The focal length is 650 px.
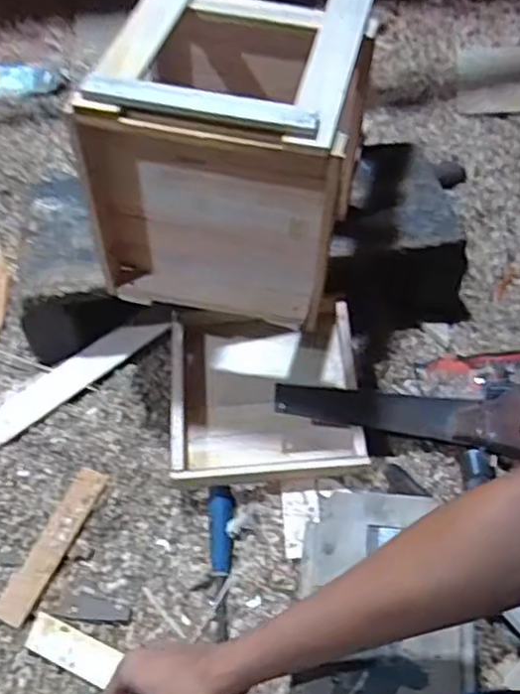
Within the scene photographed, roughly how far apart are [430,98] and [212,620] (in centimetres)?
89.2

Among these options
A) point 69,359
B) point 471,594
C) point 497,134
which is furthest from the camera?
point 497,134

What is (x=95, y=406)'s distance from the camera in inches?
29.11

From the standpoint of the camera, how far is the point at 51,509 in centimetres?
66.6

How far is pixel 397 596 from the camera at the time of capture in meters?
0.352

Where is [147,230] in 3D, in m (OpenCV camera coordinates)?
(-0.110, -0.106, 0.654)

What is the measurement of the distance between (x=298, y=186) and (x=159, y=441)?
0.323 metres

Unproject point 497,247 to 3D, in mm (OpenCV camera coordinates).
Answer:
(331, -129, 949)

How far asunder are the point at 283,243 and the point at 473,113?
627 millimetres

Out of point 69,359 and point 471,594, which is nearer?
point 471,594

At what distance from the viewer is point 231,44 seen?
67.8 centimetres

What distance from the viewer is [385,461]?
0.701 metres

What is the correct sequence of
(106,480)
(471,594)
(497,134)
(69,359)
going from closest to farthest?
(471,594)
(106,480)
(69,359)
(497,134)

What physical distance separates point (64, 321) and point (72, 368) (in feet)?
0.188

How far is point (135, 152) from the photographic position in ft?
1.931

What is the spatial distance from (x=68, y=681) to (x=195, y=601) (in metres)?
0.141

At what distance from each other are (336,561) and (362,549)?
0.076ft

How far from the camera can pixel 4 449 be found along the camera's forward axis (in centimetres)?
69.4

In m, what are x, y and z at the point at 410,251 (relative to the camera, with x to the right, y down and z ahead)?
(0.169, -0.100, 0.766)

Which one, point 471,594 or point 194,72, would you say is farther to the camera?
point 194,72

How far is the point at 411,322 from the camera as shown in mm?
839

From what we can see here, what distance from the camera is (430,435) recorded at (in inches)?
27.53
